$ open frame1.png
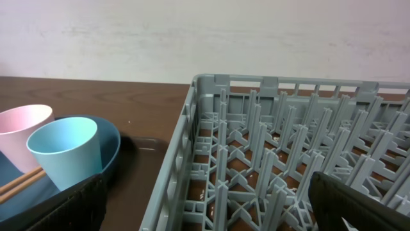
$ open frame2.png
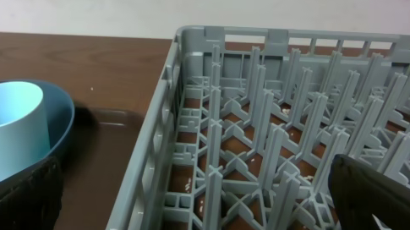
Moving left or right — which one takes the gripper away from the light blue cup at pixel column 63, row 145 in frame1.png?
right
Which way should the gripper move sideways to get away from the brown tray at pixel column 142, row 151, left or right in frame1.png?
right
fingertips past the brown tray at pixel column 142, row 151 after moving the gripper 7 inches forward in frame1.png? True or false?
False
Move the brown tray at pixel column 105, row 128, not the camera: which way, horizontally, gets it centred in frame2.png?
right
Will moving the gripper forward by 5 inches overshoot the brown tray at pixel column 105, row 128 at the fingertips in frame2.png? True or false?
False
